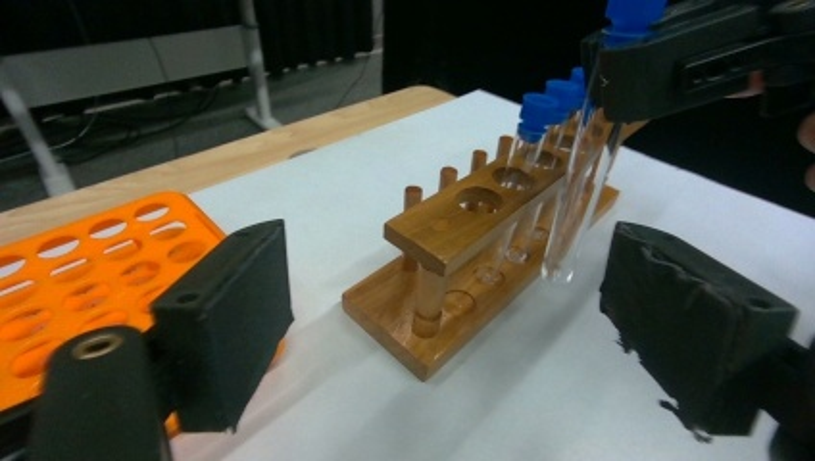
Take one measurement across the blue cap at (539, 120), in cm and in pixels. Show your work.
Actual span ≈ 2.2 cm
Edges: (535, 140), (545, 95)
Span in pixels = √((545 - 535)² + (140 - 95)²) = 46 px
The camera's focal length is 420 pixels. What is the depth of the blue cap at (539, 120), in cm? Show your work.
Depth = focal length · actual span / span in pixels = 420 · 2.2 / 46 = 20.1 cm
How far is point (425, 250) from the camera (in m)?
0.170
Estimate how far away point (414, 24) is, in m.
1.305
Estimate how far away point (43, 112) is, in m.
1.624
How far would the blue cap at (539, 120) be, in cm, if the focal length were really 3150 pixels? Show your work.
Depth = focal length · actual span / span in pixels = 3150 · 2.2 / 46 = 150.7 cm
